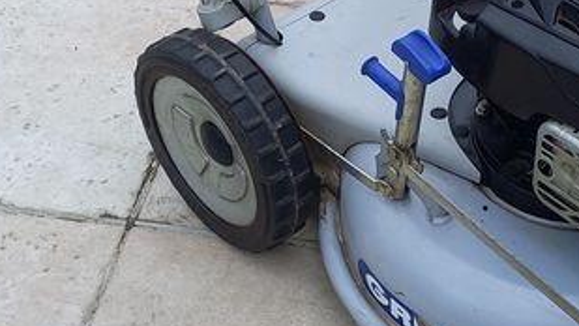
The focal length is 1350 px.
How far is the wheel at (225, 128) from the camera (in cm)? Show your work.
Edge pixels: (159, 39), (291, 239)
Actual size ≈ 28.1 cm
Size in the image = sqrt((291 - 159)^2 + (239 - 39)^2) = 240 px
Depth = focal length * actual size / size in the image = 1350 * 28.1 / 240 = 158.1 cm
